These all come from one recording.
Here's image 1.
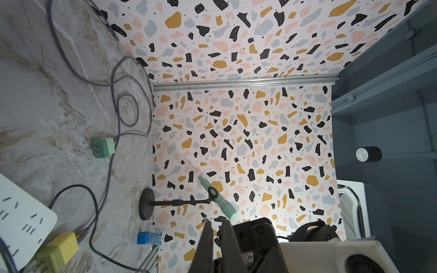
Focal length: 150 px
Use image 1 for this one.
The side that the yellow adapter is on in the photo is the left.
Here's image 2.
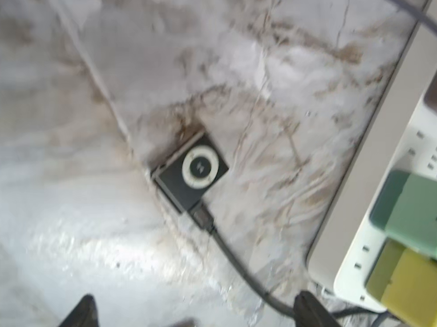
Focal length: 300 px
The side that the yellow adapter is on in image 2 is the right.
